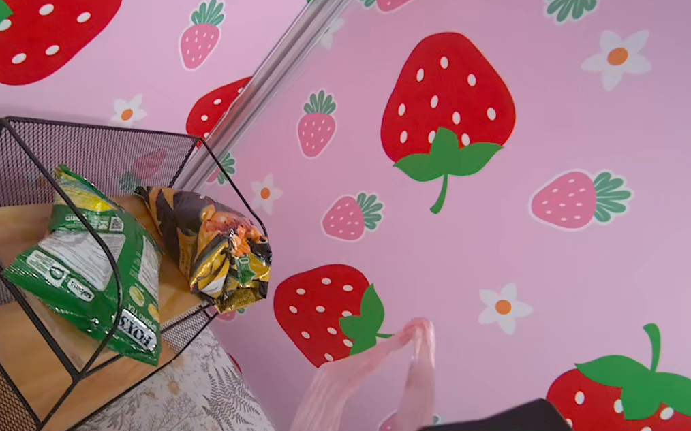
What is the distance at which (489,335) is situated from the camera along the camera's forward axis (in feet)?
2.190

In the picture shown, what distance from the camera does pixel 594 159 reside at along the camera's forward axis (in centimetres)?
64.1

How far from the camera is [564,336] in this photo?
0.642 m

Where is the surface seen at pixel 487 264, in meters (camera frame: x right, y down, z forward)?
(0.182, 0.067, 0.672)

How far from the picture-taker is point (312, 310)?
29.41 inches

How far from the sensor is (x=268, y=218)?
78.1cm

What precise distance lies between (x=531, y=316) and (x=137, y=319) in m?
0.512

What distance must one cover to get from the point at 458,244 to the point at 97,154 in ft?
1.592

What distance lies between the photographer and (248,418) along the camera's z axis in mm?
661

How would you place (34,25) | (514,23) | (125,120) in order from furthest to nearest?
(514,23) → (125,120) → (34,25)

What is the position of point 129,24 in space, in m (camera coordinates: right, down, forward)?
(-0.256, -0.211, 0.521)

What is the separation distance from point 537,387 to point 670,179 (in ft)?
0.888

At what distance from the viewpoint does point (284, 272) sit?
76.5 centimetres

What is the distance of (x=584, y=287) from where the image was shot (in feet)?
2.095

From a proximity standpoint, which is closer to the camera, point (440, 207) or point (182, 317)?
point (182, 317)

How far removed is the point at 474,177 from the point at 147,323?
0.487 meters

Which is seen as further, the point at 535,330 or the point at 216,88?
the point at 216,88

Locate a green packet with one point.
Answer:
[95, 279]
